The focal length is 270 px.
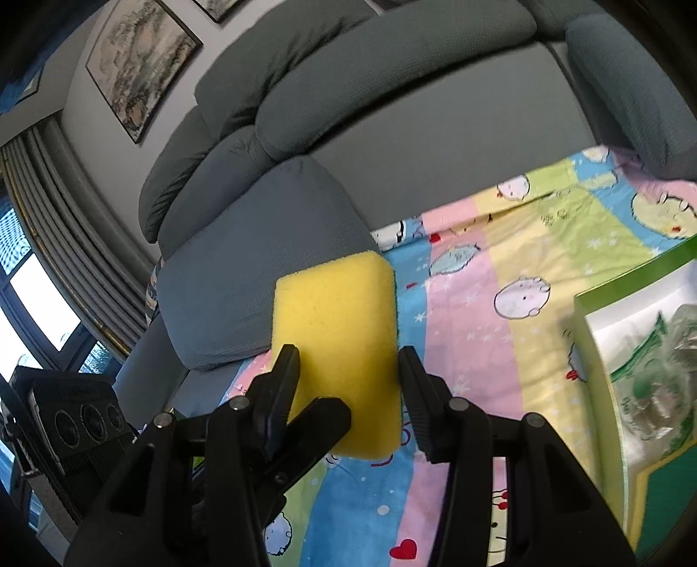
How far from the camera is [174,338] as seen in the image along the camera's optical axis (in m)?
0.672

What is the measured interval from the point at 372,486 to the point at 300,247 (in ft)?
1.298

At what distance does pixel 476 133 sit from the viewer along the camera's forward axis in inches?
17.15

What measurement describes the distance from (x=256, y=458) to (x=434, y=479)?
226 mm

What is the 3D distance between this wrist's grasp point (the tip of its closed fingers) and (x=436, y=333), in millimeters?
263

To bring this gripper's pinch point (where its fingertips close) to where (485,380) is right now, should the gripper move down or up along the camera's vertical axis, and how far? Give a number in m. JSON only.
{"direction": "down", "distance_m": 0.069}

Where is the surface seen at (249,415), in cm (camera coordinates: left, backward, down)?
(3.1, -7.2, 4.0)

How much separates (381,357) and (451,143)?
0.517 meters

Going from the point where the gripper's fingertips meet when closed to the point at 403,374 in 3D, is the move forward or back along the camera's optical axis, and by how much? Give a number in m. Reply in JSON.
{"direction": "back", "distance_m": 0.028}

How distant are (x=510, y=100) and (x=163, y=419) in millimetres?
644

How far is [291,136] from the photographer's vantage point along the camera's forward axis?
1.725 ft

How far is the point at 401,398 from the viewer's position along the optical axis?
4.33 inches

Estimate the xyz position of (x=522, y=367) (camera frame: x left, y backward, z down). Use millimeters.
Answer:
(-184, -236, 88)

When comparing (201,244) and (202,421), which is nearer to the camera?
(202,421)

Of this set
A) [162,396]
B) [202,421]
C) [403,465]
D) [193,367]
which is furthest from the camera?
[162,396]

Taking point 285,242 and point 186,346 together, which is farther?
point 186,346

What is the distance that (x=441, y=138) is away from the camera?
46.8 cm

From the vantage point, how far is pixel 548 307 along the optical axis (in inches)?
10.27

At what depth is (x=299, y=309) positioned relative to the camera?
12.9 cm

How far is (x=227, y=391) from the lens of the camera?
55.5 centimetres

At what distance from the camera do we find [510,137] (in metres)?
0.411

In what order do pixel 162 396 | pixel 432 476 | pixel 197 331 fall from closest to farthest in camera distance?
pixel 432 476 → pixel 197 331 → pixel 162 396

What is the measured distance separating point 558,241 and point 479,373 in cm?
24.3

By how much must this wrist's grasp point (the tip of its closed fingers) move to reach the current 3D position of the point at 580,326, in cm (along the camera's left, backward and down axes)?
(-20.4, -4.3, 0.1)

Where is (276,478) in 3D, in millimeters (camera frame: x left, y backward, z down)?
(25, -70, 65)

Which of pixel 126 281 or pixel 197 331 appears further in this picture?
pixel 126 281

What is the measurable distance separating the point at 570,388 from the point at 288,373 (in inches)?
10.12
